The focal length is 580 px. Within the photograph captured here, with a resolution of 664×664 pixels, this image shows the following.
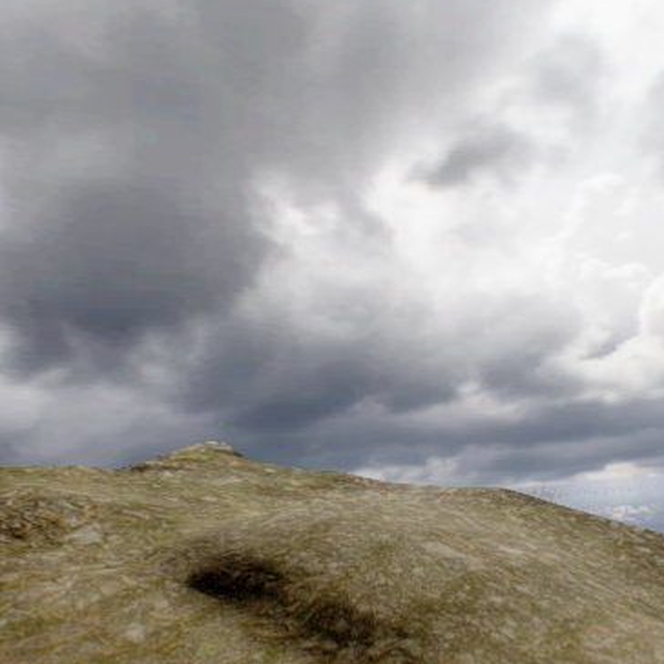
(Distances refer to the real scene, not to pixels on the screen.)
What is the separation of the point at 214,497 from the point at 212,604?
1832cm

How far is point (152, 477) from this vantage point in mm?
38929

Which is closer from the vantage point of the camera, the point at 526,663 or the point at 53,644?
the point at 526,663

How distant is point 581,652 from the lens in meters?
14.2

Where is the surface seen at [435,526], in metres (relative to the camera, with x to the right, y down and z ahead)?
(4.39, 8.46, 23.50)

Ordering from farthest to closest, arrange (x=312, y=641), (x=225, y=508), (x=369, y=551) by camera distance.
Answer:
(x=225, y=508) > (x=369, y=551) > (x=312, y=641)

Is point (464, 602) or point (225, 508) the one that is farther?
point (225, 508)

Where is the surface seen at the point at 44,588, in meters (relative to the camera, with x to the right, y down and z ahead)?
(-9.23, 8.57, 18.95)

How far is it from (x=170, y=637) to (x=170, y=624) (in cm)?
75

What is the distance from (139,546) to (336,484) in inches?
857

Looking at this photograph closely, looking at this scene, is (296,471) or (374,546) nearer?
(374,546)

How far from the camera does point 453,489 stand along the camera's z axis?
39517 millimetres

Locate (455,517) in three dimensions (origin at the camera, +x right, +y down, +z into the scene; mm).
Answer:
(6364, 9819, 28534)

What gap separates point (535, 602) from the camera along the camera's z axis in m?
17.1

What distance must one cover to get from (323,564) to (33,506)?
46.3 feet

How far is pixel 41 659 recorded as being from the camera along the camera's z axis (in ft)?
48.7

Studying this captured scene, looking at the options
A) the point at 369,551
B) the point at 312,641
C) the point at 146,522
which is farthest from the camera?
the point at 146,522

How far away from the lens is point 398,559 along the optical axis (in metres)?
18.5

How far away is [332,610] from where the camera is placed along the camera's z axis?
16182 millimetres

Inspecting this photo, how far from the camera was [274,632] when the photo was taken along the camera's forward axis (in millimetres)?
16093

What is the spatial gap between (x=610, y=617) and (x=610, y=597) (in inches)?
142

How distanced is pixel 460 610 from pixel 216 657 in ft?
22.7

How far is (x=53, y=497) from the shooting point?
26381 millimetres
